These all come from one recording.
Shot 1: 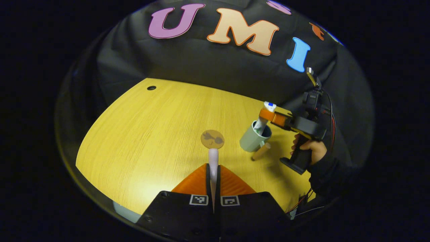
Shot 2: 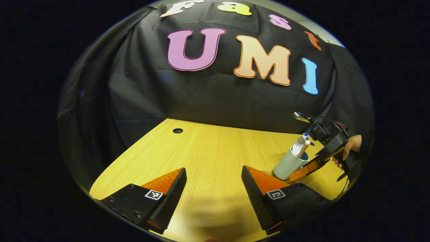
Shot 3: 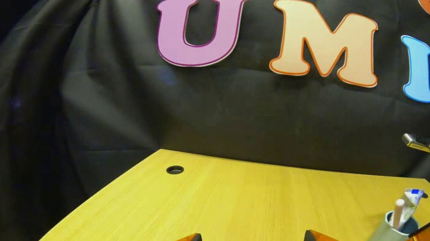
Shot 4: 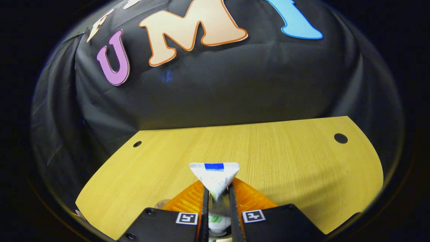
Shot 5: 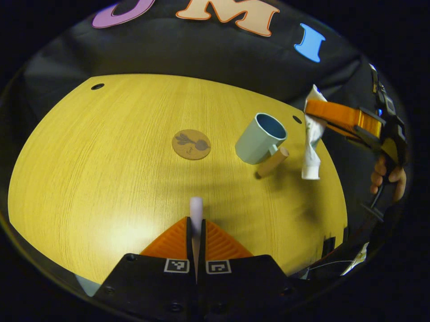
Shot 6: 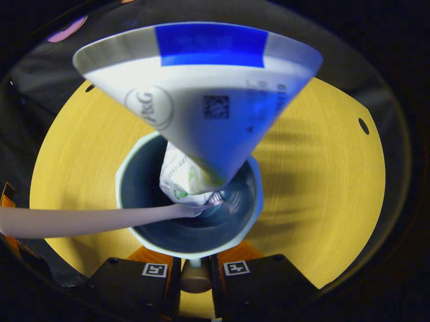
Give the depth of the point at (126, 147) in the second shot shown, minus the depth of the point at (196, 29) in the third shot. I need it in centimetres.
12 cm.
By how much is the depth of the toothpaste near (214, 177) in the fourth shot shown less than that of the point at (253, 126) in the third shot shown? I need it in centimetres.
50 cm.
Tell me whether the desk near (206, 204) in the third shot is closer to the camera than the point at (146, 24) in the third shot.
Yes.
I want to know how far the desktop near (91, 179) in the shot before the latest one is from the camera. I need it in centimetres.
Approximately 15 cm.
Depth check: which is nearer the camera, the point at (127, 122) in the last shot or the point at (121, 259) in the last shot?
The point at (121, 259) in the last shot.
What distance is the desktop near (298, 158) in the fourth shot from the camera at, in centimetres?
Approximately 24 cm.
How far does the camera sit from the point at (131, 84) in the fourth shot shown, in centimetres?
Approximately 47 cm.
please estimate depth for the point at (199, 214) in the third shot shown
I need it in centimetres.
Approximately 37 cm.
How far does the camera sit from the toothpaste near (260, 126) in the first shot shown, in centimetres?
Approximately 32 cm.
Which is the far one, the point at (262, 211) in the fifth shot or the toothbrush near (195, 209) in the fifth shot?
The point at (262, 211) in the fifth shot.
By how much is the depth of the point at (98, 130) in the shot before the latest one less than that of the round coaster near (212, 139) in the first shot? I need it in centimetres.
18 cm.
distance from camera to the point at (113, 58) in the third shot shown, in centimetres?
Approximately 61 cm.
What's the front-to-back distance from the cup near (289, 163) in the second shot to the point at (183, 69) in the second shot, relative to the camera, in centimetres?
Approximately 22 cm.
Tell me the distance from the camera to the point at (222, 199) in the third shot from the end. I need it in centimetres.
Approximately 10 cm.
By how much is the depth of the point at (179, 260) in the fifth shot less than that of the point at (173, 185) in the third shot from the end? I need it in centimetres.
19 cm.
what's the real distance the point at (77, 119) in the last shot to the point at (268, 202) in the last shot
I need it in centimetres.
Approximately 48 cm.
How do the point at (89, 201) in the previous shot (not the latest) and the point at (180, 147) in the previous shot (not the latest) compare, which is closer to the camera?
The point at (89, 201) in the previous shot (not the latest).
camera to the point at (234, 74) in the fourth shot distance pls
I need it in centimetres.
Approximately 39 cm.
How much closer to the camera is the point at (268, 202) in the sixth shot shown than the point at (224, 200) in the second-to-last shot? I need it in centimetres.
4 cm.
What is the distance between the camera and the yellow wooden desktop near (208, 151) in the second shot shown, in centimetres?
Approximately 42 cm.
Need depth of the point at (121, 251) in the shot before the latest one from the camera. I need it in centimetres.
Approximately 12 cm.
